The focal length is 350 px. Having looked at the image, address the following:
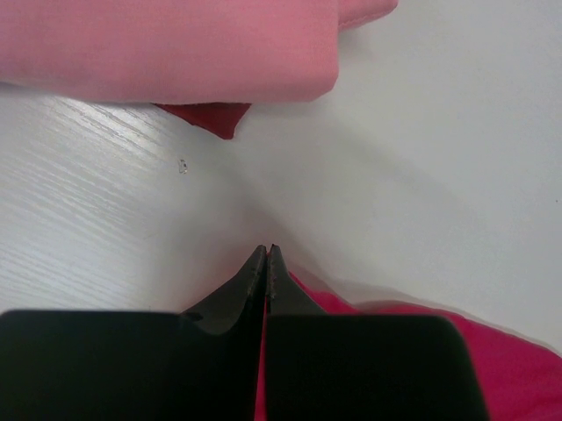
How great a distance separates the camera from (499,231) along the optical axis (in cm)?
24.1

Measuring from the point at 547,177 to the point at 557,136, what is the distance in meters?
0.029

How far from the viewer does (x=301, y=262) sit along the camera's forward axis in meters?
0.207

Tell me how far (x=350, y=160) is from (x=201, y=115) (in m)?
0.088

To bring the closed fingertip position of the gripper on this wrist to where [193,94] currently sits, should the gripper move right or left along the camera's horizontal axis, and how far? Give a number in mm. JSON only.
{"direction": "left", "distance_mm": 28}

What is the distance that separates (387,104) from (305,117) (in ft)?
0.167

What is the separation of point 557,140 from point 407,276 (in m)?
0.142

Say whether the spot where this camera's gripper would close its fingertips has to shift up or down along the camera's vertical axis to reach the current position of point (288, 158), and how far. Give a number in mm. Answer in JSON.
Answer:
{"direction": "up", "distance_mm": 47}

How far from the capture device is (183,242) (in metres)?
0.186

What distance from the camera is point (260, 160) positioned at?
0.188m

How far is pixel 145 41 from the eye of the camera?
11.9cm

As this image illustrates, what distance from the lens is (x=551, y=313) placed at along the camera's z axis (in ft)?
0.892

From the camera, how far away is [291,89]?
0.135 m

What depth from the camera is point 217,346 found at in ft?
0.147

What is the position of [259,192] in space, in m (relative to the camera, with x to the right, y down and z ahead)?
(-0.012, -0.012, 0.191)

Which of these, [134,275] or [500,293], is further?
[500,293]

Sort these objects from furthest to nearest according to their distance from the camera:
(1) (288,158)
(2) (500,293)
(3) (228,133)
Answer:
(2) (500,293) > (1) (288,158) > (3) (228,133)

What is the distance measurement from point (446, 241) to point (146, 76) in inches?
8.04

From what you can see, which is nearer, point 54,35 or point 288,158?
point 54,35

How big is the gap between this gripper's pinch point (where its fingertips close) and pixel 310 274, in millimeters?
68

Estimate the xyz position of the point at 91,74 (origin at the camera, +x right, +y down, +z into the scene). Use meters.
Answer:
(-0.067, -0.050, 0.122)

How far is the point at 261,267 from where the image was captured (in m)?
0.118

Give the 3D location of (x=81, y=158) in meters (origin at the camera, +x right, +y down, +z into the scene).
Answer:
(-0.097, -0.027, 0.165)

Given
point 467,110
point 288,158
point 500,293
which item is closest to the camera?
point 288,158

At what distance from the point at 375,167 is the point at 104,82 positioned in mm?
147

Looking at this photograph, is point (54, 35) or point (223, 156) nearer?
point (54, 35)

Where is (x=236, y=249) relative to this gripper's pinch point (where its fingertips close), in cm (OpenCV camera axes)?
(-1.9, 0.4, 4.5)
